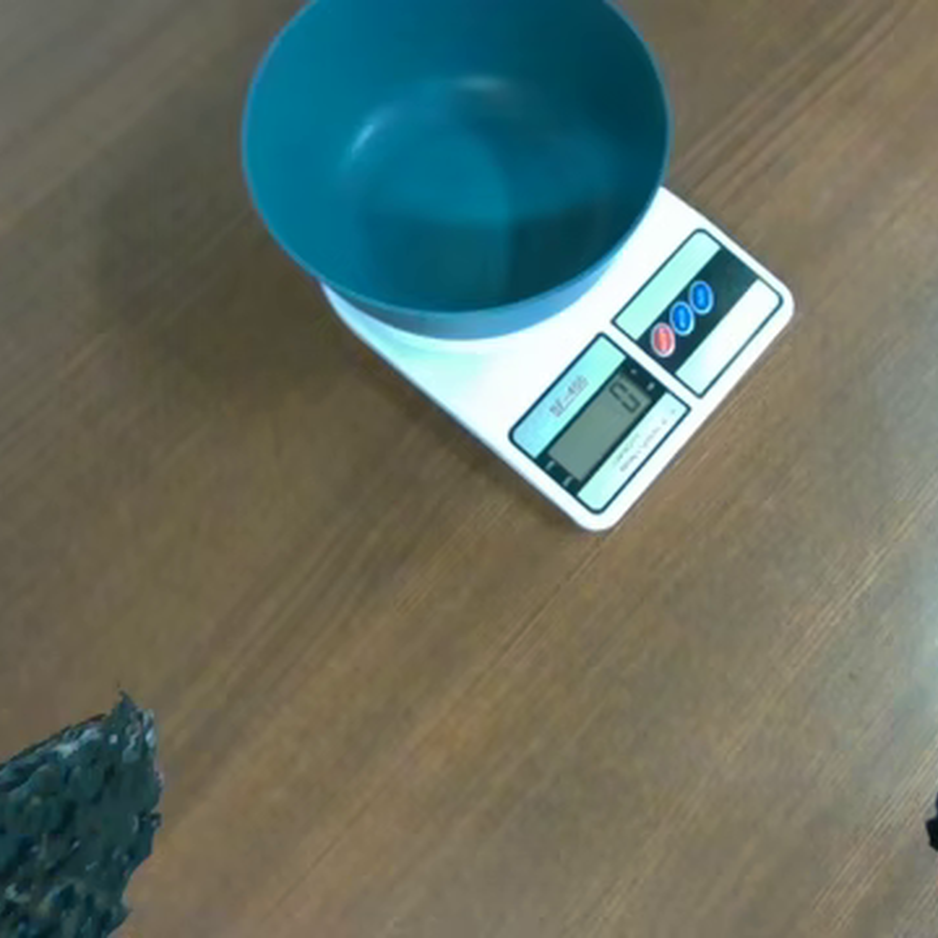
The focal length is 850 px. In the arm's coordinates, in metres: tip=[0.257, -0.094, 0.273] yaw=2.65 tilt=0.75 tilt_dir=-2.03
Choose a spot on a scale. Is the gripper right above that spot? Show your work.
Scale: pixel (587, 392)
Where the gripper would land: (578, 735)
Offset right in the picture ≈ 0.004 m
Offset up in the picture ≈ 0.151 m
Picture right, in the arm's axes = (cos(yaw), sin(yaw)) = (cos(2.65), sin(2.65)) = (-0.882, 0.472)
Picture up, in the arm's axes = (-sin(yaw), cos(yaw)) = (-0.472, -0.882)
Move = offset right × picture right + offset up × picture up = 0.004 × (-0.882, 0.472) + 0.151 × (-0.472, -0.882) = (-0.075, -0.131) m
Target = tip + move = (0.257, -0.094) + (-0.075, -0.131) = (0.182, -0.225) m
Distance to move = √((-0.075)² + (-0.131)²) = 0.151 m
Lined up (within 0.02 m)? 0.151 ≥ 0.02, so no
